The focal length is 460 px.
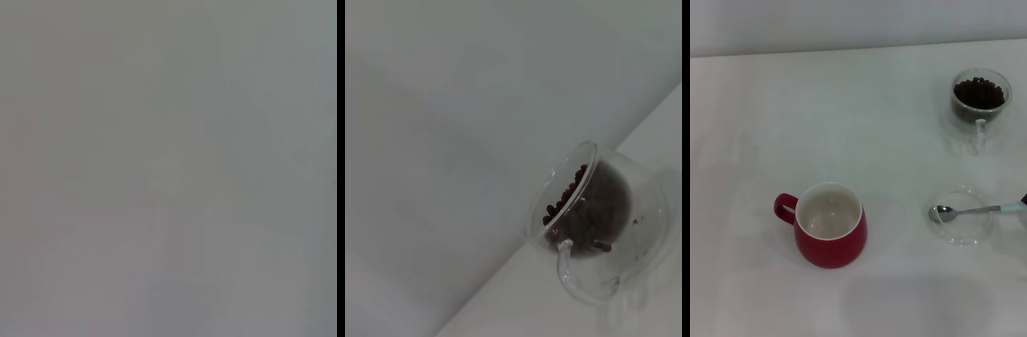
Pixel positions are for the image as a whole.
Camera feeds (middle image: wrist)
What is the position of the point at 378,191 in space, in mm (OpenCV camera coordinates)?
(-172, 29, 591)

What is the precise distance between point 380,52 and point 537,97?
18.4 cm

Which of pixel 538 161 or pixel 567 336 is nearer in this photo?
pixel 567 336

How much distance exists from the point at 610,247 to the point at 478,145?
0.28 m

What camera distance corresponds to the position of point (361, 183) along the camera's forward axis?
1.934 ft

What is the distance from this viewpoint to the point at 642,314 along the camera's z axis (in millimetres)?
290

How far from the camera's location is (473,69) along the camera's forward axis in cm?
51.6

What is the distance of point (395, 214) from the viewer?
60.1cm

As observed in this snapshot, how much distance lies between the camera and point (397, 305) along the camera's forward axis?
2.165 feet

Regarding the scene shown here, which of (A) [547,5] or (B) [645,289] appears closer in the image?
(B) [645,289]

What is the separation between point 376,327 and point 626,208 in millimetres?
506

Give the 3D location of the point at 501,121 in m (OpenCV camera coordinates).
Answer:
(-0.013, -0.055, 0.535)

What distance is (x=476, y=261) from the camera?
61.3 centimetres

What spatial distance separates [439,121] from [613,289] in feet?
1.02

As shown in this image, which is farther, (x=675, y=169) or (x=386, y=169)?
(x=386, y=169)

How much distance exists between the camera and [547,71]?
505mm

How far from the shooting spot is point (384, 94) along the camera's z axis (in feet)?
1.78
